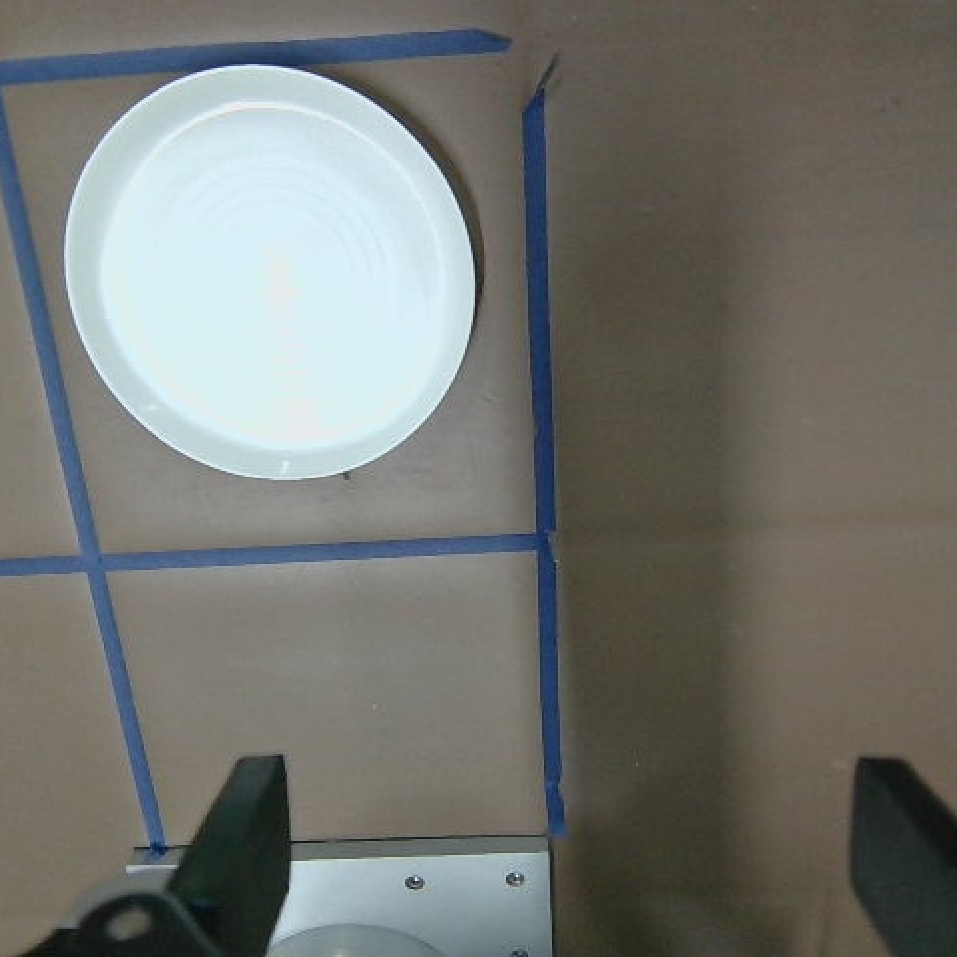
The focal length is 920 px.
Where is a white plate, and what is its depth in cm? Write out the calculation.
Pixel: (272, 260)
Edge pixels: (270, 66), (270, 477)
Apparent size = 477 - 66 = 411 px
Physical size ≈ 18.7 cm
Distance from the camera = focal length × physical size / apparent size = 920 × 18.7 / 411 = 41.9 cm
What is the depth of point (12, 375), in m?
0.45
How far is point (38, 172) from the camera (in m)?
0.42
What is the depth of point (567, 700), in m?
0.51
